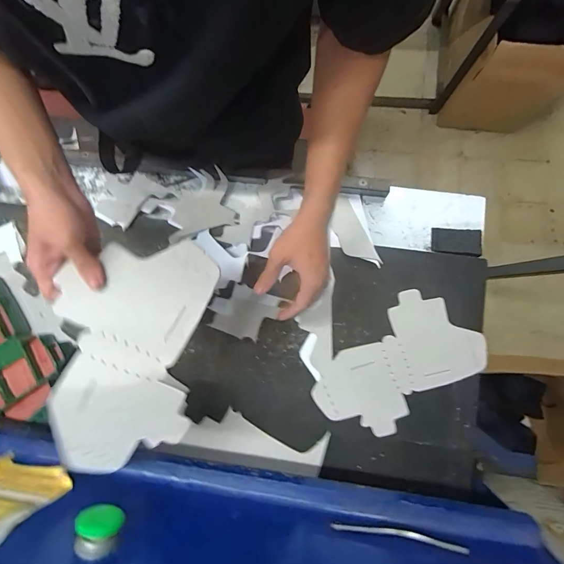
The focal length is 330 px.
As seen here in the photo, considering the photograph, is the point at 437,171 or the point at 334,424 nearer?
the point at 334,424

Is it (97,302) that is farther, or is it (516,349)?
(516,349)

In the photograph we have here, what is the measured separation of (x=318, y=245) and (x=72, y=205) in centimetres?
28.8

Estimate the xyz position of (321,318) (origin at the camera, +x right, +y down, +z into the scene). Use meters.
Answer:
(0.068, 0.062, 0.567)

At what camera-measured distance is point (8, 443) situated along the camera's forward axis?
1.474 ft

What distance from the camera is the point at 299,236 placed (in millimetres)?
426

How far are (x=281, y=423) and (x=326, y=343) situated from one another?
152mm

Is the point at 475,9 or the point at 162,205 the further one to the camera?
the point at 475,9

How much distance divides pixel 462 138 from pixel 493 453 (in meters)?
1.55

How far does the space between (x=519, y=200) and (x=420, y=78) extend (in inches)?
32.75

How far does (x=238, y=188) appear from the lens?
63.2 centimetres

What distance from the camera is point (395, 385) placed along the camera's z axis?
21.91 inches

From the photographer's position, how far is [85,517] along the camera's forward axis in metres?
0.32

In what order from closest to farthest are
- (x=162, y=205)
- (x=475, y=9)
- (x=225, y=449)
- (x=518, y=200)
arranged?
(x=225, y=449) < (x=162, y=205) < (x=475, y=9) < (x=518, y=200)

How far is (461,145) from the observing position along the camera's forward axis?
162.6 cm

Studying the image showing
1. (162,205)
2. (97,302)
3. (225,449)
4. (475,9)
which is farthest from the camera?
(475,9)

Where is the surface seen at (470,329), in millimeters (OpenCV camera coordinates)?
(315, 79, 552)

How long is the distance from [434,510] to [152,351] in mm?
391

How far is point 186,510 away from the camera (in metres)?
0.40

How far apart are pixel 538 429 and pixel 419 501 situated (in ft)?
4.44

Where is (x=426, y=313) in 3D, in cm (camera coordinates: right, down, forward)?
(24.7, 5.2, 56.4)

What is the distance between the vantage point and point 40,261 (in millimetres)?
362

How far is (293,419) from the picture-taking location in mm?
558
